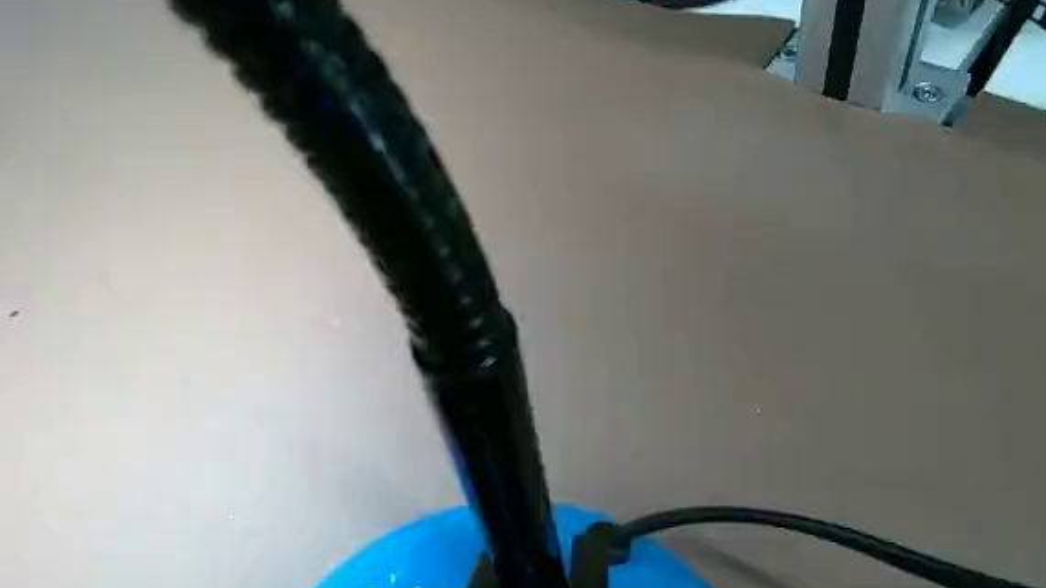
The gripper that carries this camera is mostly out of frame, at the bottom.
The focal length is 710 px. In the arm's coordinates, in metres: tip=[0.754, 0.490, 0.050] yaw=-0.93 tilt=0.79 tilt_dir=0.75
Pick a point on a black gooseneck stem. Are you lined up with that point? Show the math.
Black gooseneck stem: at (374, 198)
Where the gripper would land, going straight down: (549, 566)
Offset right in the image: about 0.004 m
Offset up in the image: about -0.007 m (measured parallel to the ground, though from here the point appears above the landing spot)
Image right, in the arm's axes = (cos(yaw), sin(yaw)) = (cos(-0.93), sin(-0.93)) = (0.598, -0.802)
Image up, in the arm's axes = (-sin(yaw), cos(yaw)) = (0.802, 0.598)
Move = offset right * image right + offset up * image up = 0.004 * (0.598, -0.802) + (-0.007) * (0.802, 0.598) = (-0.003, -0.007) m
Target = tip + move = (0.754, 0.490) + (-0.003, -0.007) = (0.751, 0.483) m
Distance to move = sqrt((-0.003)^2 + (-0.007)^2) = 0.008 m
Lined up (within 0.02 m)? 0.008 < 0.02, so yes
